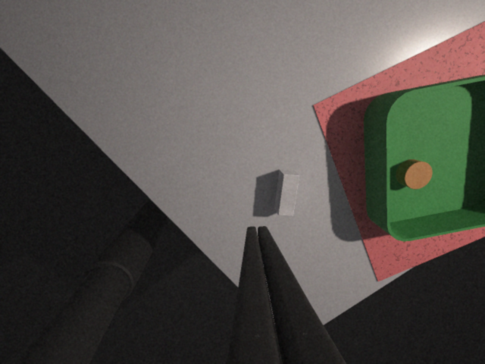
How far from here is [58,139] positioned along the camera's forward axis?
3.975 ft

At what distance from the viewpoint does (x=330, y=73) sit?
0.385m

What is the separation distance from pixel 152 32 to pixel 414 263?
0.630m

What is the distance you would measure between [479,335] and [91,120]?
2685 mm

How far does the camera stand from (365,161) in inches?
16.82

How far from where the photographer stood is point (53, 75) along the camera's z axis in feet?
1.189

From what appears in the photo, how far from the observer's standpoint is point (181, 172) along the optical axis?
416 millimetres

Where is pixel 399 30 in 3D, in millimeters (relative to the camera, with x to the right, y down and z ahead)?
(241, -232, 374)

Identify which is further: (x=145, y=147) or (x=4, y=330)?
(x=4, y=330)

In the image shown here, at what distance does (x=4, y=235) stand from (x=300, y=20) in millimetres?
1780

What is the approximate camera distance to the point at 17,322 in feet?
4.926

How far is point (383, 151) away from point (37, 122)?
58.19 inches

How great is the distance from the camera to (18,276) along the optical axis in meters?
1.412

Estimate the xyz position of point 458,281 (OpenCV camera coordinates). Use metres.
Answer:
(1.438, 0.662, 1.619)

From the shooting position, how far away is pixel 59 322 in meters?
0.308

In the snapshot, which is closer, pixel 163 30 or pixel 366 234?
pixel 163 30
